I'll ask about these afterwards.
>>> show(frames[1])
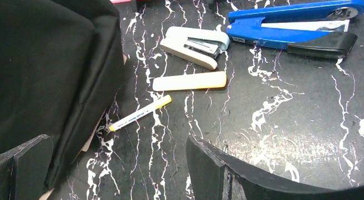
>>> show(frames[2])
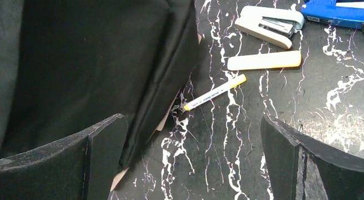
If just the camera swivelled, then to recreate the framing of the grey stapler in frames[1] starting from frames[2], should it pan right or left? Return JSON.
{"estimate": "right"}
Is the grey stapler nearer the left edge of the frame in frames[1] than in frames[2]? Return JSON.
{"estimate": "yes"}
